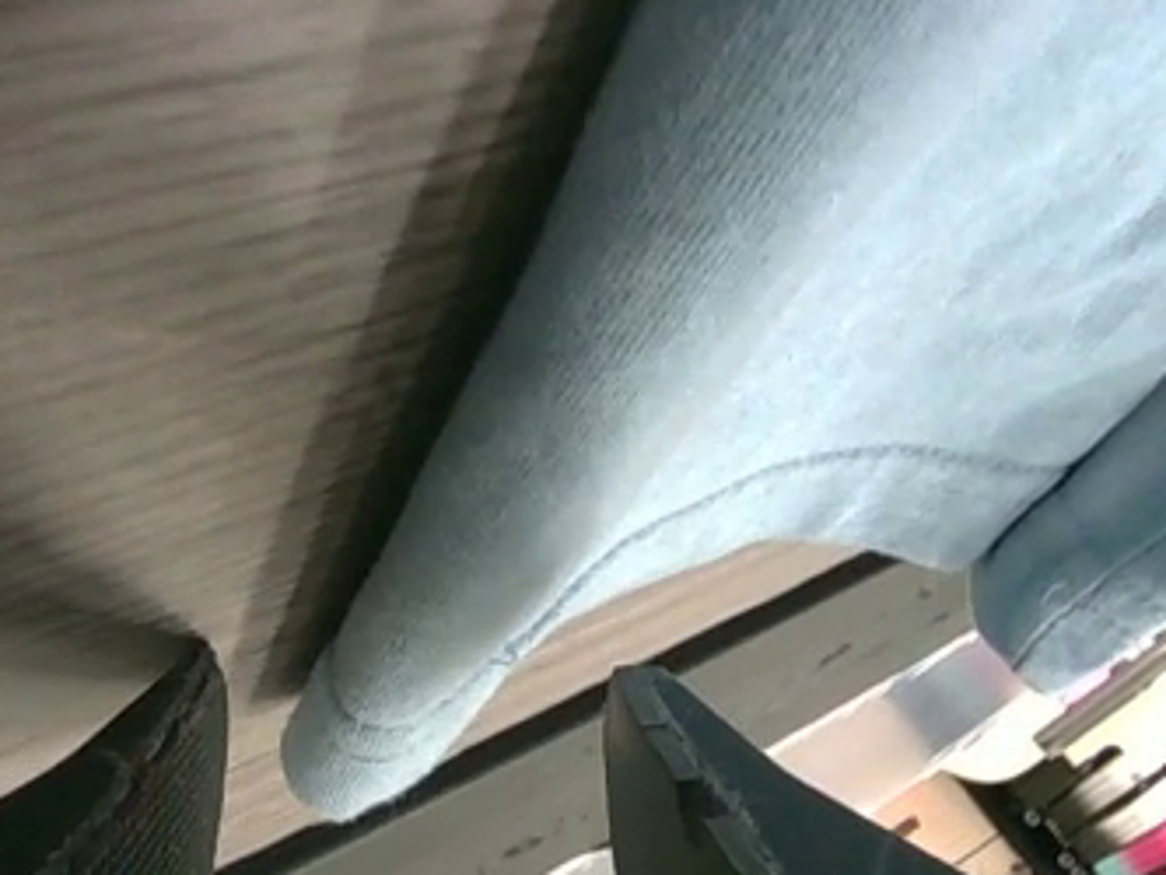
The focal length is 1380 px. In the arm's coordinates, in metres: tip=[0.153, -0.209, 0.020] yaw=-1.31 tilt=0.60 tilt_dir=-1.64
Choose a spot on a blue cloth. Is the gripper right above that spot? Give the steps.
Blue cloth: pixel (1097, 5)
Spot straight below the gripper: (420, 669)
Offset right in the picture ≈ 0.069 m
Offset up in the picture ≈ 0.059 m
Picture right, in the arm's axes = (cos(yaw), sin(yaw)) = (cos(-1.31), sin(-1.31)) = (0.258, -0.966)
Picture up, in the arm's axes = (-sin(yaw), cos(yaw)) = (0.966, 0.258)
Move = offset right × picture right + offset up × picture up = 0.069 × (0.258, -0.966) + 0.059 × (0.966, 0.258) = (0.075, -0.051) m
Target = tip + move = (0.153, -0.209) + (0.075, -0.051) = (0.228, -0.260) m
Length of the move = √(0.075² + (-0.051)²) = 0.091 m
Lined up (within 0.02 m)? 0.091 ≥ 0.02, so no
